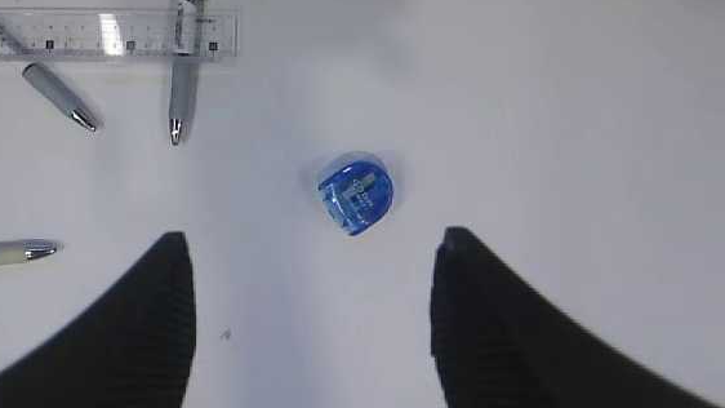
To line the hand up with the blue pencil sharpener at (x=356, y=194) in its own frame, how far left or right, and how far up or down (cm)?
3.1 cm right, 11.8 cm down
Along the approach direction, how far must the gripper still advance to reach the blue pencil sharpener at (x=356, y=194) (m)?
0.210 m
